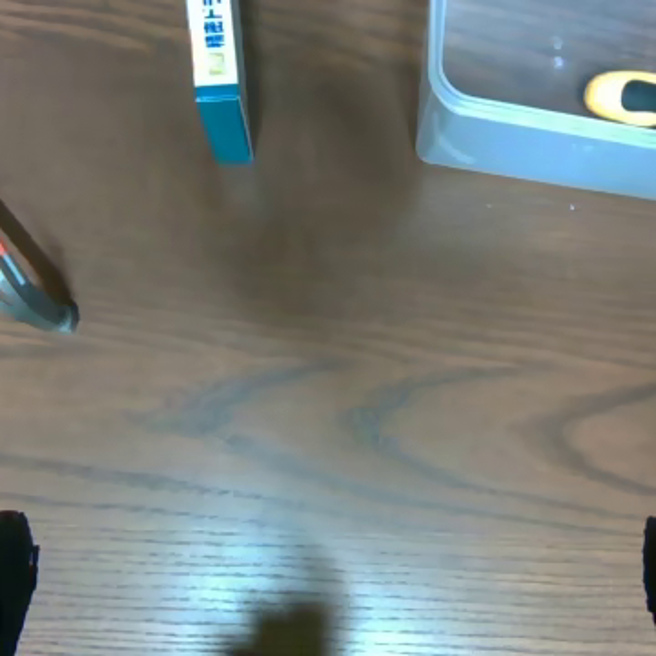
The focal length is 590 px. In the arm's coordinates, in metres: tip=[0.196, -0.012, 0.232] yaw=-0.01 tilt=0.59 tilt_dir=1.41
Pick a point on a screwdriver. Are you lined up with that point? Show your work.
Screwdriver: pixel (638, 99)
Spot straight below the gripper: (308, 441)
Offset right in the picture ≈ 0.185 m
Offset up in the picture ≈ 0.199 m
Picture right, in the arm's axes = (cos(yaw), sin(yaw)) = (cos(-0.01), sin(-0.01)) = (1.000, -0.010)
Picture up, in the arm's axes = (-sin(yaw), cos(yaw)) = (0.010, 1.000)
Move = offset right × picture right + offset up × picture up = 0.185 × (1.000, -0.010) + 0.199 × (0.010, 1.000) = (0.187, 0.197) m
New position = tip + move = (0.196, -0.012) + (0.187, 0.197) = (0.383, 0.185) m
Length of the move = √(0.187² + 0.197²) = 0.272 m
Lined up (within 0.02 m)? 0.272 ≥ 0.02, so no
